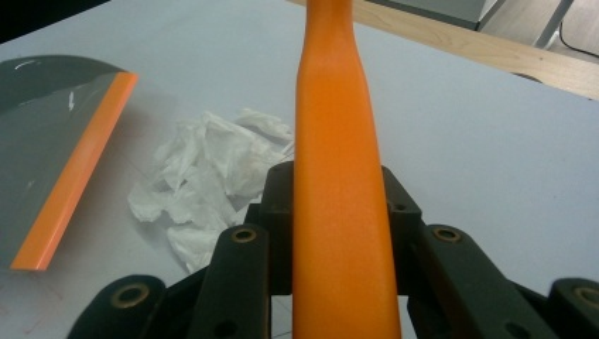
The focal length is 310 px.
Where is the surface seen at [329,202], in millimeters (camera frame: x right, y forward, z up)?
(8, 75, -8)

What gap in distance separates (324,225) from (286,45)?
0.322 meters

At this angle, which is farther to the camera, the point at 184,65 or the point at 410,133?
the point at 184,65

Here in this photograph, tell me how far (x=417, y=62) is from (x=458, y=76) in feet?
0.141

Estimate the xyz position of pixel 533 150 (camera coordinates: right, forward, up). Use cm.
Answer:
(18.4, 23.9, 1.5)

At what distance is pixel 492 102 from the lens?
0.275 m

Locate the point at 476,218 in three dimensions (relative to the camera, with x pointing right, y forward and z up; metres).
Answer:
(0.120, 0.206, -0.033)

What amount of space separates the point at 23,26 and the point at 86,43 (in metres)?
0.127

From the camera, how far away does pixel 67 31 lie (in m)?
0.403

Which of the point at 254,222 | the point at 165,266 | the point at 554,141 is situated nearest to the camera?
the point at 254,222

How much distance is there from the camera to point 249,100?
29.7 cm

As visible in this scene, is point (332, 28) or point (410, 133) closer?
point (332, 28)

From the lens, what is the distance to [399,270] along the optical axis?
0.080 m

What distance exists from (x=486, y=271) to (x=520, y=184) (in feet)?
0.667

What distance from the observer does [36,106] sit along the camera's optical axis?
262 mm

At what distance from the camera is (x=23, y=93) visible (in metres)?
0.263

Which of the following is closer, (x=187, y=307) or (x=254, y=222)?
(x=187, y=307)

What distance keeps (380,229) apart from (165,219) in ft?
0.619

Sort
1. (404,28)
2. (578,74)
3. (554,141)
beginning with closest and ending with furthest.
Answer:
1. (554,141)
2. (578,74)
3. (404,28)

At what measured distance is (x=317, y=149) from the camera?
0.083 meters

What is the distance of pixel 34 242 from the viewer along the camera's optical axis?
0.567 feet

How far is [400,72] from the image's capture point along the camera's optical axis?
310mm
